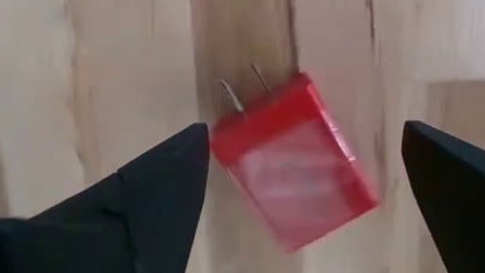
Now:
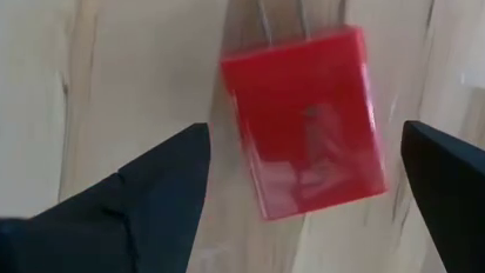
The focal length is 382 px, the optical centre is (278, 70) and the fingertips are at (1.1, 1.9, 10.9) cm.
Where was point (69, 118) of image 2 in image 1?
[88, 178]
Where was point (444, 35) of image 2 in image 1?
[390, 42]
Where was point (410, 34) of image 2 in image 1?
[358, 48]
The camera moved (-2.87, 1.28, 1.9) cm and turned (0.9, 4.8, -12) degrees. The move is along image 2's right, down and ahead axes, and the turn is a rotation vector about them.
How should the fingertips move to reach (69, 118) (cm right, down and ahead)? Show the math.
In image 1: (88, 178)
Lens distortion: small
With the camera's turn undone = (88, 178) rotated by (-0.9, -4.8, 12) degrees = (25, 142)
Disparity in x = 25 - 69 = -44 px
Pixels from centre = 25 - 278 = -253 px
Depth = (focal length · move right - pixels from centre · move ahead) / disparity = (382 · (-2.87) - (-253) · 1.9) / (-44) = (-1096.34 - (-480.7)) / (-44) = -615.64 / (-44) = 14.0 cm
Right of the camera = (x - centre x) · depth / focal length = (69 - 278) · 14.0 / 382 = -7.7 cm
Down from the camera = (y - centre y) · depth / focal length = (118 - 70) · 14.0 / 382 = 1.8 cm
From the fingertips = (right, down, depth) - fingertips = (-7.7, 1.8, 14.0) - (1.1, 1.9, 10.9) = (-8.8, -0.1, 3.1) cm
Between the fingers? no
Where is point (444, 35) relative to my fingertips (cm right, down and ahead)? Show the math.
In image 1: (390, 42)
Lens distortion: small
With the camera's turn undone = (390, 42) rotated by (-0.9, -4.8, 12) degrees = (359, 69)
Disparity in x = 359 - 444 = -85 px
Pixels from centre = 359 - 278 = 81 px
Depth = (focal length · move right - pixels from centre · move ahead) / disparity = (382 · (-2.87) - 81 · 1.9) / (-85) = (-1096.34 - 153.9) / (-85) = -1250.24 / (-85) = 14.7 cm
Right of the camera = (x - centre x) · depth / focal length = (444 - 278) · 14.7 / 382 = 6.4 cm
Down from the camera = (y - centre y) · depth / focal length = (35 - 70) · 14.7 / 382 = -1.3 cm
From the fingertips = (right, down, depth) - fingertips = (6.4, -1.3, 14.7) - (1.1, 1.9, 10.9) = (5.3, -3.2, 3.8) cm
Between the fingers? no
